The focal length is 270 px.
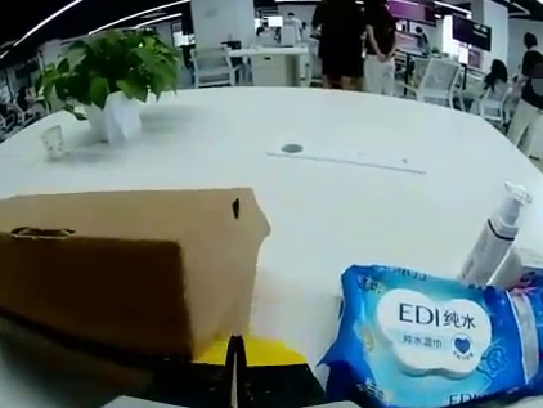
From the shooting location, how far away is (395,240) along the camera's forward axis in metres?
0.294

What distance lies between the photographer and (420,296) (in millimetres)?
190

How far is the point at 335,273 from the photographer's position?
25.9 cm

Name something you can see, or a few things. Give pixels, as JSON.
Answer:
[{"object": "white pump bottle", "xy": [490, 243]}]

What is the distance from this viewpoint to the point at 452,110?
2.679ft

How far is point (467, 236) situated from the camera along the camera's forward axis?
29.1 centimetres

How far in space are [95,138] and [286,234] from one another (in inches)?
26.06

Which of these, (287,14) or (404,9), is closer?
(404,9)

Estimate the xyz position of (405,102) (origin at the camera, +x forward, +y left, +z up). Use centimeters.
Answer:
(84.0, -48.8, 35.7)

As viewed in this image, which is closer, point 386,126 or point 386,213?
point 386,213

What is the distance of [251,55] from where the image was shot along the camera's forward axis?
2.804m

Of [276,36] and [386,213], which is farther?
[276,36]

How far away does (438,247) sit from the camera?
0.279 meters

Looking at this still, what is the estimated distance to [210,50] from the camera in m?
2.843

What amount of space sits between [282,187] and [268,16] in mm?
6163

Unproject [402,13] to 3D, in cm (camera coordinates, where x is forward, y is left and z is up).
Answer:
(224.4, -154.7, 210.2)

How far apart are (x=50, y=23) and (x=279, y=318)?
6.632 metres

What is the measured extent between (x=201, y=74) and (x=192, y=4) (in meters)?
2.740
